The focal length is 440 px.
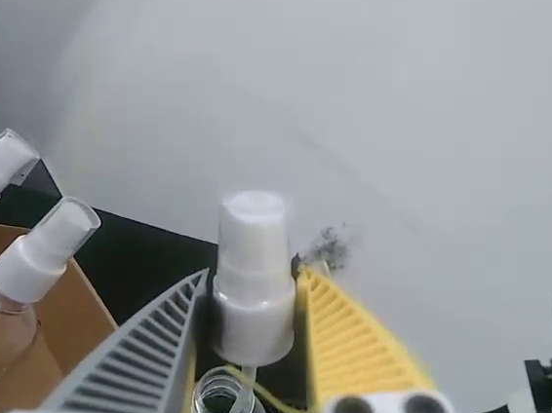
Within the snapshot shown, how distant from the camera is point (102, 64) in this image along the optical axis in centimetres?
100.8

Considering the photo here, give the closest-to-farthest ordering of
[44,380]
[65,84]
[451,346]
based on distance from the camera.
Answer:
1. [44,380]
2. [451,346]
3. [65,84]

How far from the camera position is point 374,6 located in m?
0.75

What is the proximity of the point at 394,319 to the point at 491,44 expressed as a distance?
45.4 cm

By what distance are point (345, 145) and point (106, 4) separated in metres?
0.63

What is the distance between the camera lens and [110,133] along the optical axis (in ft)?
3.35

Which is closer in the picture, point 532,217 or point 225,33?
point 532,217

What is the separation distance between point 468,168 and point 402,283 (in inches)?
8.30

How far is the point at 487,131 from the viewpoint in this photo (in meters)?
0.68

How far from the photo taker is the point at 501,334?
678mm

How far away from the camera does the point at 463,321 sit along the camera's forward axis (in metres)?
0.70

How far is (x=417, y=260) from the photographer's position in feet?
2.37

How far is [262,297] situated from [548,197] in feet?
2.15

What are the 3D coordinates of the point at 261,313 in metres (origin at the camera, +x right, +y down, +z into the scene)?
(-0.004, 0.029, 0.120)

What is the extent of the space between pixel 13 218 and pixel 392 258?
1.806ft

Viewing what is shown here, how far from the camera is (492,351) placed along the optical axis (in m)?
0.69

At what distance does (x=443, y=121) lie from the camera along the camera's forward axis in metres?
0.71

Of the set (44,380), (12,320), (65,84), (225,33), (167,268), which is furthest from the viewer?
(65,84)

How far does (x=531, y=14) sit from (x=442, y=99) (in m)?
0.16

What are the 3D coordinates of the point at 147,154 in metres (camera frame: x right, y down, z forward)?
(-0.285, -0.116, 0.980)

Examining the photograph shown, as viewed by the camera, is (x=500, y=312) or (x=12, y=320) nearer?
(x=12, y=320)

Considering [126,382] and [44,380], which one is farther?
[44,380]

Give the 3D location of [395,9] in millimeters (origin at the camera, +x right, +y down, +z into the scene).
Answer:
(198, -327, 733)
